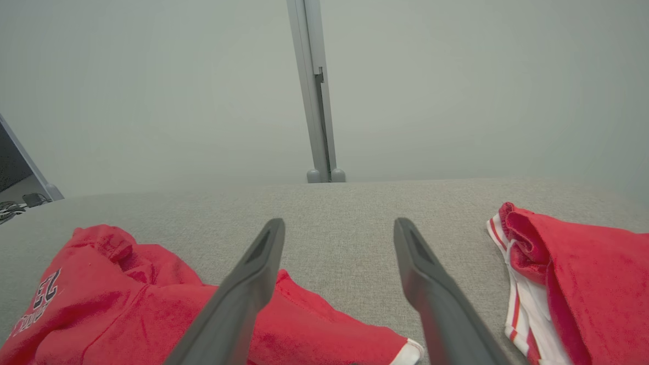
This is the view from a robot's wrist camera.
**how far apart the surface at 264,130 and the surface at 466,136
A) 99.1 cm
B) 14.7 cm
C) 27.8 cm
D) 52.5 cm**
D

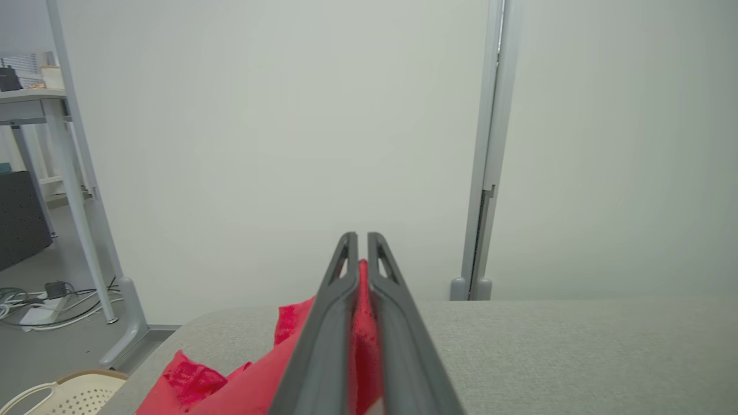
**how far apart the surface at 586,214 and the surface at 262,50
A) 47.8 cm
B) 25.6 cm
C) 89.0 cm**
C

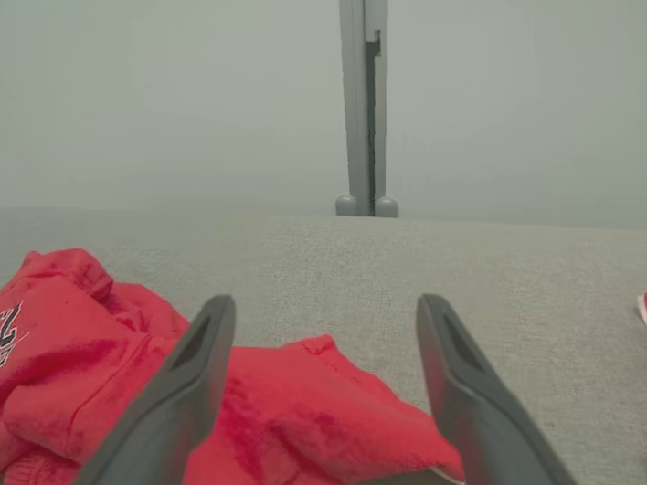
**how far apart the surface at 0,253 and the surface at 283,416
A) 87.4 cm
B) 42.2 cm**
B

